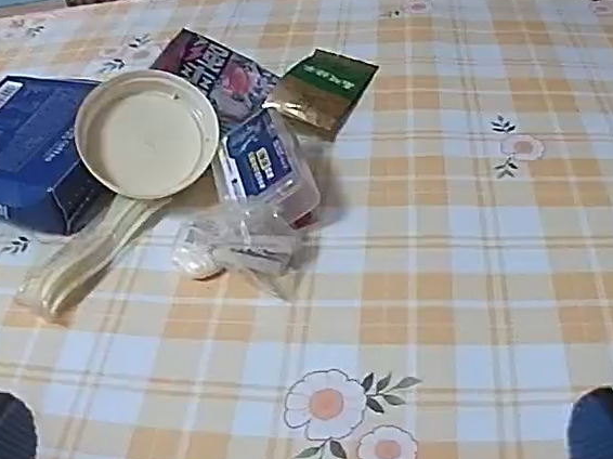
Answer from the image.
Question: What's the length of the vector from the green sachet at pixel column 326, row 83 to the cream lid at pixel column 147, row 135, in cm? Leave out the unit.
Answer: 14.7

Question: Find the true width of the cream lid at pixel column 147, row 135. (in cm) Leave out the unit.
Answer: 8.9

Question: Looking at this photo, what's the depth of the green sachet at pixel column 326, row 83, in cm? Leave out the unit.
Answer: 49.8

